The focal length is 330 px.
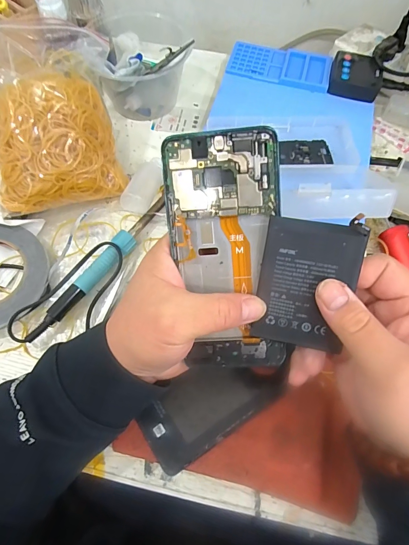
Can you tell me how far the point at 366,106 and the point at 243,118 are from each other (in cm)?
18.1

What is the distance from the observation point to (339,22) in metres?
0.572

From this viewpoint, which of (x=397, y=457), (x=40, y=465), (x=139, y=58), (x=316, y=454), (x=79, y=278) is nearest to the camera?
(x=397, y=457)

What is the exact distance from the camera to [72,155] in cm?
36.5

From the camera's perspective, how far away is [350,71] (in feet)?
1.525

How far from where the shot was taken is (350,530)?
28.8 centimetres

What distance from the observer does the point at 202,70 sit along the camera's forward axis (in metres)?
0.531

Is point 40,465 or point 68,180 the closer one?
point 40,465

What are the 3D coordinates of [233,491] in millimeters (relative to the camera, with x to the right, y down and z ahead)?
(26, 199, 301)

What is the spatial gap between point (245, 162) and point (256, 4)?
54.2cm

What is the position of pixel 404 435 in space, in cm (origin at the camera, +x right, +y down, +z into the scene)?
(11.3, 9.3, 18.8)

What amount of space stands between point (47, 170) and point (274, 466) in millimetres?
368

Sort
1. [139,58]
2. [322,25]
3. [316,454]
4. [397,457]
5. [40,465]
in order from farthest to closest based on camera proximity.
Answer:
[322,25] > [139,58] > [316,454] > [40,465] > [397,457]

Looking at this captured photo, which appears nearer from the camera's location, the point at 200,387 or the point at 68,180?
the point at 200,387

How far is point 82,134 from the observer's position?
37.2cm

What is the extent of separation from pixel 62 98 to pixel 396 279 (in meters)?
0.361

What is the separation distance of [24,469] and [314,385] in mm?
238

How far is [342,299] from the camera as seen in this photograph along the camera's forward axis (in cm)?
20.2

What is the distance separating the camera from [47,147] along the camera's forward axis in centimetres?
35.7

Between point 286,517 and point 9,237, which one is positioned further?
point 9,237

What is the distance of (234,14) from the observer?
0.590 m

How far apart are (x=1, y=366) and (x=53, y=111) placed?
27.5 centimetres

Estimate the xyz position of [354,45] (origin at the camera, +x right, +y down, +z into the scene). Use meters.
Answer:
(0.236, -0.357, 0.520)
